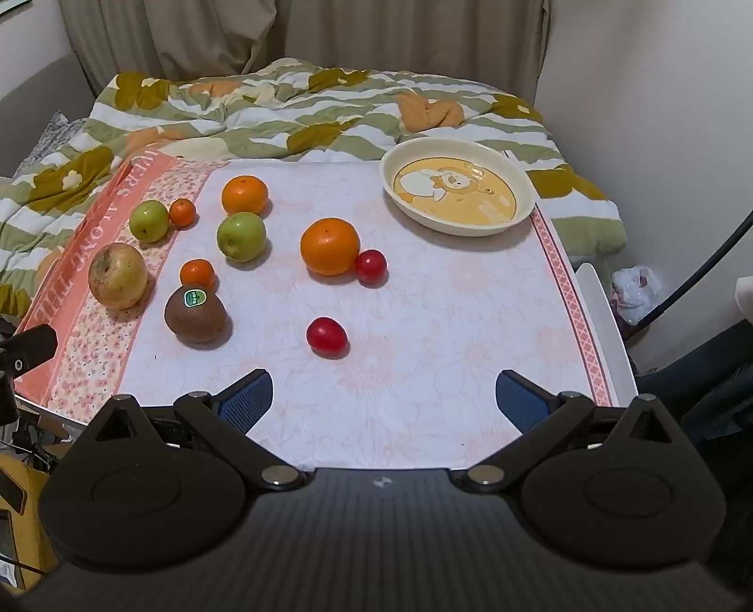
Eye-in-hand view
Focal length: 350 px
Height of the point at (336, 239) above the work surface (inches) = 1.7
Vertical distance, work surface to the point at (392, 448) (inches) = 0.0
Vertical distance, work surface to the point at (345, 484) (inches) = 8.6
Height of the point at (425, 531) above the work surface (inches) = 8.9
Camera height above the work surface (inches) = 11.1
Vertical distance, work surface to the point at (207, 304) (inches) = 1.4
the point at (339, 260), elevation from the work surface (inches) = 1.1
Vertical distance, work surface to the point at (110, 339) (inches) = 0.0
